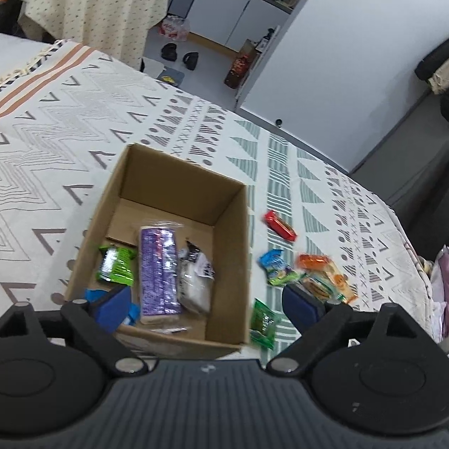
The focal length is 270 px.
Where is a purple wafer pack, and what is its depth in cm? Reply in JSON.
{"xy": [158, 271], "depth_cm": 27.8}
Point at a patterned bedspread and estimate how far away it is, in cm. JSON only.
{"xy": [14, 171], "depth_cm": 30.6}
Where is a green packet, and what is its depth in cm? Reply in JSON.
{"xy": [115, 266], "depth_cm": 26.5}
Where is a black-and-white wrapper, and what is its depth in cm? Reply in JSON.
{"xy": [197, 280], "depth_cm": 27.3}
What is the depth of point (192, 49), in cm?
199.9
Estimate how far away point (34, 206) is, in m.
0.292
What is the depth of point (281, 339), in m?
0.326
